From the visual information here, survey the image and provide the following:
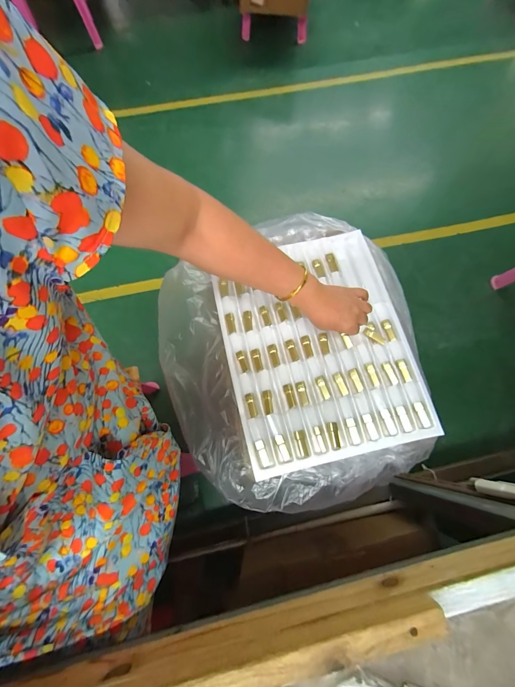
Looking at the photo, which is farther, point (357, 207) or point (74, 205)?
point (357, 207)

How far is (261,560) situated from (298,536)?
0.117m

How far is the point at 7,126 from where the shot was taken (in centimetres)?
11.8

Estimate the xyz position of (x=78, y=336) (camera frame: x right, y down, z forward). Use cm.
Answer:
(-18.8, -0.7, 30.7)

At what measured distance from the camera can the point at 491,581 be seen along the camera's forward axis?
267 millimetres

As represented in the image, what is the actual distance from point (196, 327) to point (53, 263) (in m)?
0.387

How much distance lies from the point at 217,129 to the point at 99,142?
1.491m

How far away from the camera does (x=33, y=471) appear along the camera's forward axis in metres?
0.257

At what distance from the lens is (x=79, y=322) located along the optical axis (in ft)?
1.008

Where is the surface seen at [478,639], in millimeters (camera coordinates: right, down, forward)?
(188, 252, 253)

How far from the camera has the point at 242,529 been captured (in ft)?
2.460

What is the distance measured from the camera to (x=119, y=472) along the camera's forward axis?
31.9cm

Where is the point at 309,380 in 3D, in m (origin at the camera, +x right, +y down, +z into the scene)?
(0.088, 0.063, 0.501)

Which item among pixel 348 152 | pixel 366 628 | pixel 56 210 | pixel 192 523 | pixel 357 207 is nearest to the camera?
pixel 56 210

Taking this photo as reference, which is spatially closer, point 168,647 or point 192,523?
point 168,647

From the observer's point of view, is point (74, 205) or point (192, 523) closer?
point (74, 205)

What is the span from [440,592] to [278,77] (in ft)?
7.407

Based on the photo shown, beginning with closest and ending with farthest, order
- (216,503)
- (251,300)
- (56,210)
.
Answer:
(56,210), (251,300), (216,503)

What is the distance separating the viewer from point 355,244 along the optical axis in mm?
604

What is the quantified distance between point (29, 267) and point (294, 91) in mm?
1796

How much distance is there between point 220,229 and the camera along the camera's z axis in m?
0.334

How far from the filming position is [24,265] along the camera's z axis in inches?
6.25

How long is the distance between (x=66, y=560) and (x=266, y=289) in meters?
0.390
